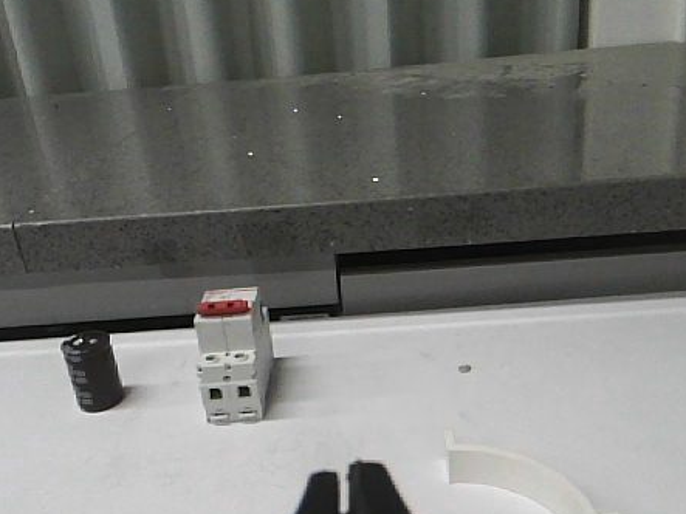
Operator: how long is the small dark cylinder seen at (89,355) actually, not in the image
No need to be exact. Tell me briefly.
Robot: close to 0.05 m
